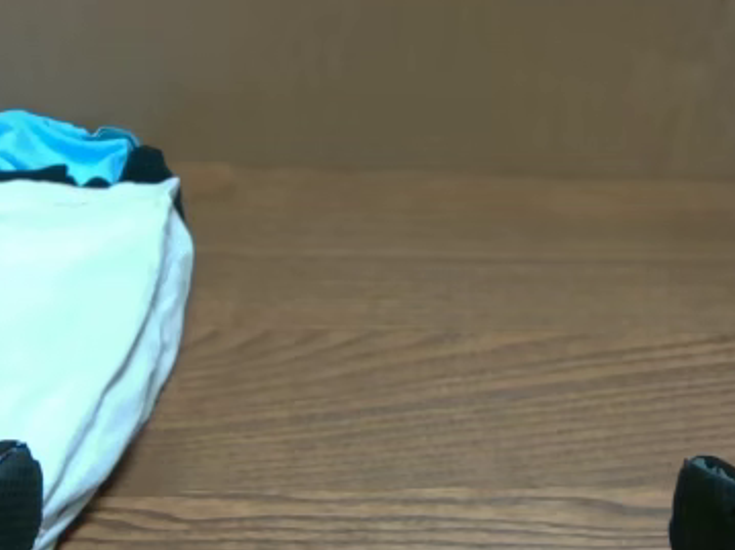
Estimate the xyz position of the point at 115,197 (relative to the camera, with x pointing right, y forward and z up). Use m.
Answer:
(-0.170, 0.445, 0.053)

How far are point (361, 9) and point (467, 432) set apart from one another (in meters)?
0.360

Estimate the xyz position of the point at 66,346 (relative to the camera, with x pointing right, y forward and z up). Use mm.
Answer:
(-136, 300, -32)

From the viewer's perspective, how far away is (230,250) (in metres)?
0.480

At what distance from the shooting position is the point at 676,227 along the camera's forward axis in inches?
22.11

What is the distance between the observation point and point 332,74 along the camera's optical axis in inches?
22.32

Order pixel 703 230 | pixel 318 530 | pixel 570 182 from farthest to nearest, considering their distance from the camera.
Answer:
pixel 570 182 > pixel 703 230 > pixel 318 530

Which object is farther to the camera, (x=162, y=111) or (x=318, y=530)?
(x=162, y=111)

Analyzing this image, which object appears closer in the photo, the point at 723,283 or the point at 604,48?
the point at 723,283

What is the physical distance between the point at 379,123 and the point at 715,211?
12.29 inches

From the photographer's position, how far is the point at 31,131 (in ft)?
1.755

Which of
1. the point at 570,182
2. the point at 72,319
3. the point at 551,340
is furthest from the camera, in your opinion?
the point at 570,182

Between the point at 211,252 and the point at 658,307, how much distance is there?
0.313m

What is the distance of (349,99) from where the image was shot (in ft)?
1.909

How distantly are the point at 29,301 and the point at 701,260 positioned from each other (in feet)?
1.534

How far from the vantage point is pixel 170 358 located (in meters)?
0.362

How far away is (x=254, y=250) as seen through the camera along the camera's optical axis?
48.5 cm

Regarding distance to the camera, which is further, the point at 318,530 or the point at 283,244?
the point at 283,244

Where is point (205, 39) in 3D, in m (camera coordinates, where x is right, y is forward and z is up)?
(-0.134, 0.542, 0.196)

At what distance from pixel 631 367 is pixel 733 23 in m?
0.359

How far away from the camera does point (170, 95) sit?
569 millimetres

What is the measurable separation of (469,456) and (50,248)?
0.876ft

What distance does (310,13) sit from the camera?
535mm
